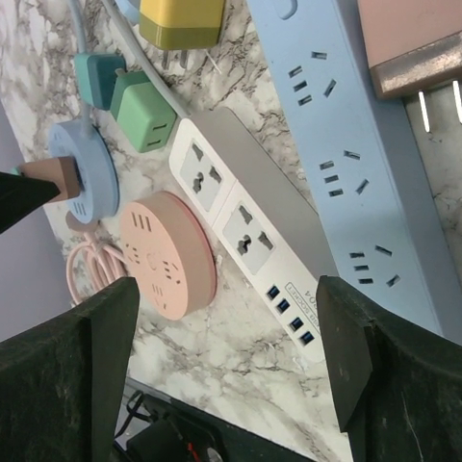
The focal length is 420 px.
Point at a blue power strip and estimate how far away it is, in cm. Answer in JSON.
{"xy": [350, 129], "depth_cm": 16.7}
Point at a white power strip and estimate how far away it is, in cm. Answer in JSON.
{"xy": [260, 216], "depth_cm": 22.4}
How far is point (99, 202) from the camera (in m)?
0.420
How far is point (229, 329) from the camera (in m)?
0.354
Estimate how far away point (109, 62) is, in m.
0.325
